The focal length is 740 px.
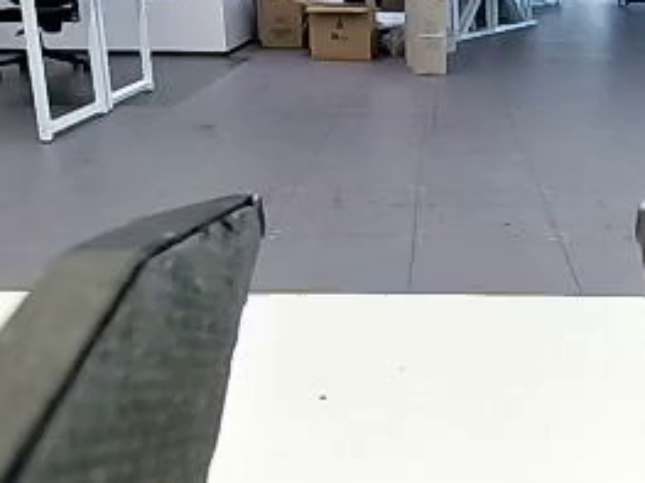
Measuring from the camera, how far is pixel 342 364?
41.8 cm

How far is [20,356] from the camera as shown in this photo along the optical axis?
0.217 feet

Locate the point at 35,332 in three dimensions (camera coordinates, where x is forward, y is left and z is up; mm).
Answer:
(68, 23, -7)

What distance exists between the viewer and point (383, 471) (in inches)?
13.32

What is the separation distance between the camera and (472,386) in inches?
15.34

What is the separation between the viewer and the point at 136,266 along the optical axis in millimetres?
74

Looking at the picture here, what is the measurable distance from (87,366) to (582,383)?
359mm

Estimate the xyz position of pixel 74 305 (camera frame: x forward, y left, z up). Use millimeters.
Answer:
(70, 21, -5)

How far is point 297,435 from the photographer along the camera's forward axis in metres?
0.369

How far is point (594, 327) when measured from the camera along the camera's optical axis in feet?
1.406

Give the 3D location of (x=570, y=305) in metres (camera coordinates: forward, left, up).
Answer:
(0.455, -0.156, -0.041)

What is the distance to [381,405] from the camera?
38.2 cm

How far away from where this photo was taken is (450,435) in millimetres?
356
